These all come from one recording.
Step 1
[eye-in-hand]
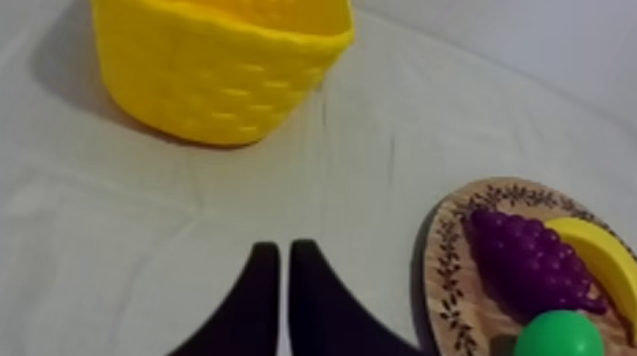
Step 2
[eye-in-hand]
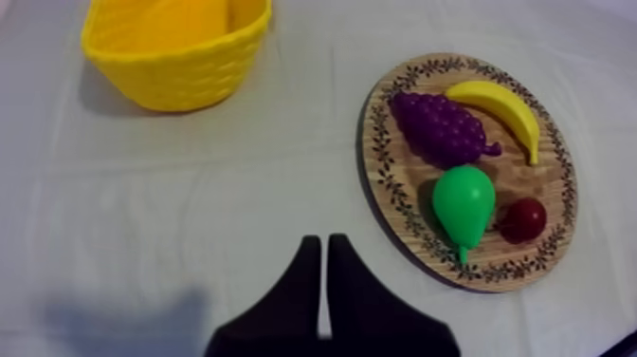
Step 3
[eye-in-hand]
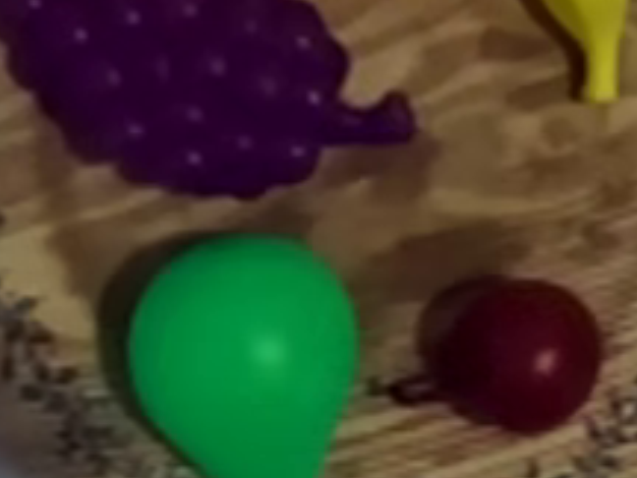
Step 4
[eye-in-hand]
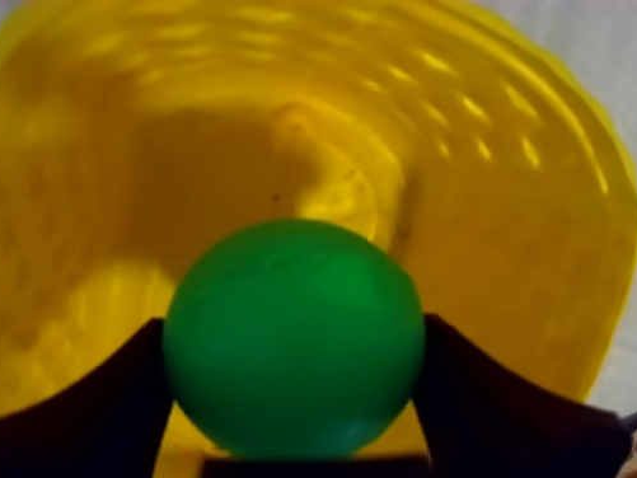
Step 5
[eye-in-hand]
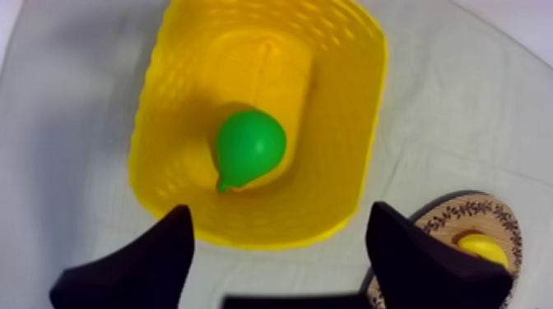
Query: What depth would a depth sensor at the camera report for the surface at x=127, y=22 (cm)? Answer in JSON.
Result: {"value_cm": 32}
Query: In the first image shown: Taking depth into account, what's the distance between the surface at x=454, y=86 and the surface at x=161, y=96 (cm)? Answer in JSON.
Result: {"value_cm": 39}
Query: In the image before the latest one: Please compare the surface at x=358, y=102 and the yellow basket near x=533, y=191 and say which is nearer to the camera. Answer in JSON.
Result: {"value": "yellow basket near x=533, y=191"}
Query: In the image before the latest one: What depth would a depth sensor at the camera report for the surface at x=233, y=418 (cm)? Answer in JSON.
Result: {"value_cm": 11}
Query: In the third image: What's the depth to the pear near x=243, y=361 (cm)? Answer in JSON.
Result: {"value_cm": 33}
